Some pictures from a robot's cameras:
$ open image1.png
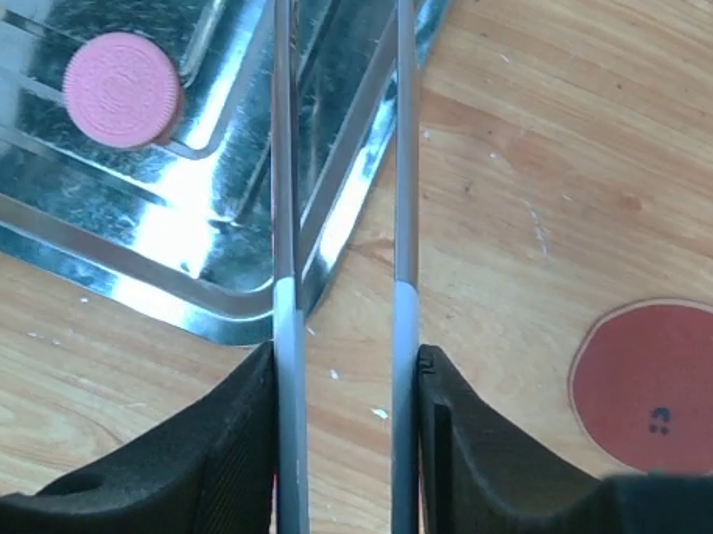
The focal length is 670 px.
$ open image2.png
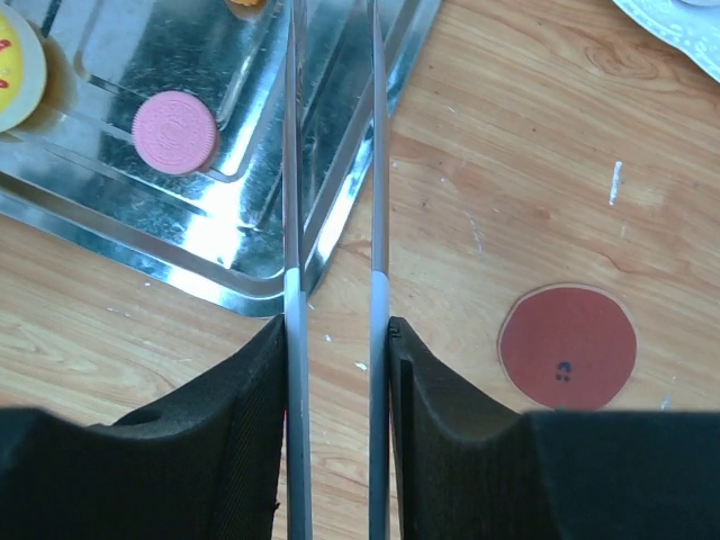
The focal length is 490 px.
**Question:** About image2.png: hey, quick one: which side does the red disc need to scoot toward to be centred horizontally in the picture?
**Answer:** Left

